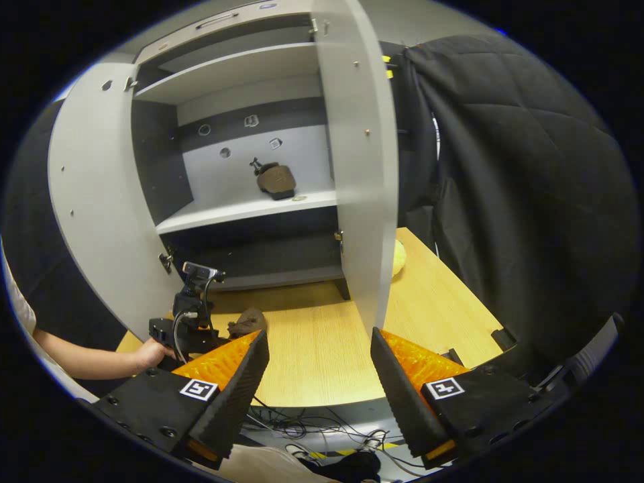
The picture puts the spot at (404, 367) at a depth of 9cm.
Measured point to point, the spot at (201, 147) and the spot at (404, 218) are 104cm apart.
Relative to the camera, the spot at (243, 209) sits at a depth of 45cm.
